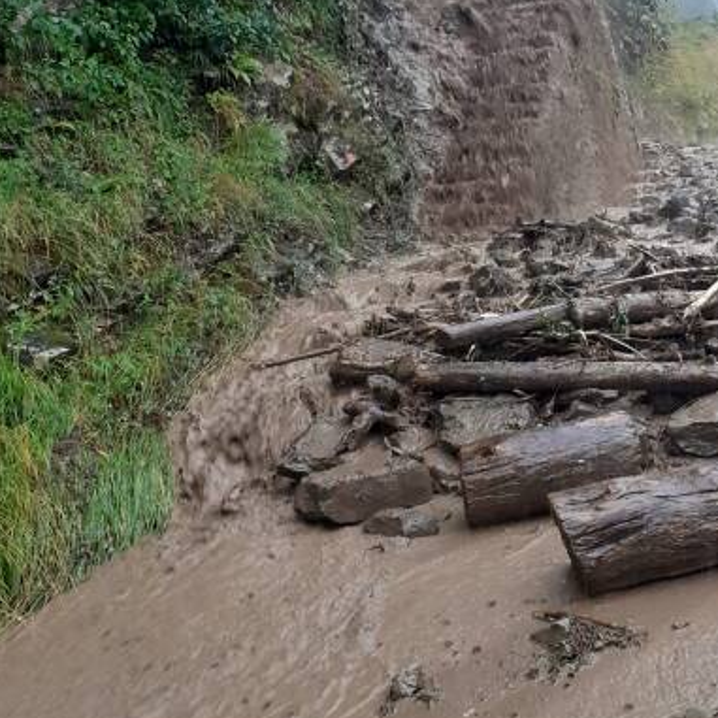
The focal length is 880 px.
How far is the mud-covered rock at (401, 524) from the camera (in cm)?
392.4
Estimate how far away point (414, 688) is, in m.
2.850
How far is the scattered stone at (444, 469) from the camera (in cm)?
427.1
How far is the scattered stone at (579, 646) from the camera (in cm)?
290.6
